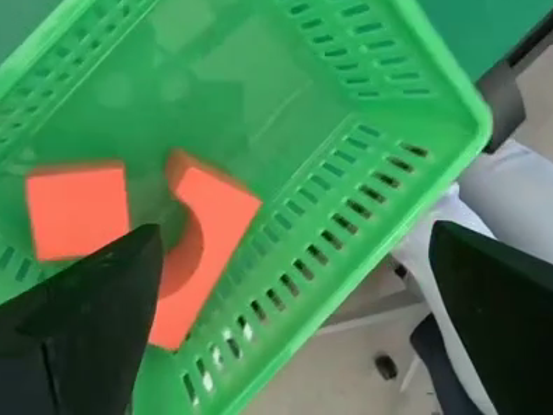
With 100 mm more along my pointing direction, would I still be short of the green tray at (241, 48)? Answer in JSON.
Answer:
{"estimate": false}
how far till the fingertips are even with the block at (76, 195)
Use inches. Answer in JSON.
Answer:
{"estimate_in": 1.3}
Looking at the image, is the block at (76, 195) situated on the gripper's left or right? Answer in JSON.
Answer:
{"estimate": "left"}
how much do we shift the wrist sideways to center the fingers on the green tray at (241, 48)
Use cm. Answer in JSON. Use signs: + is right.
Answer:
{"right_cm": -1.4}
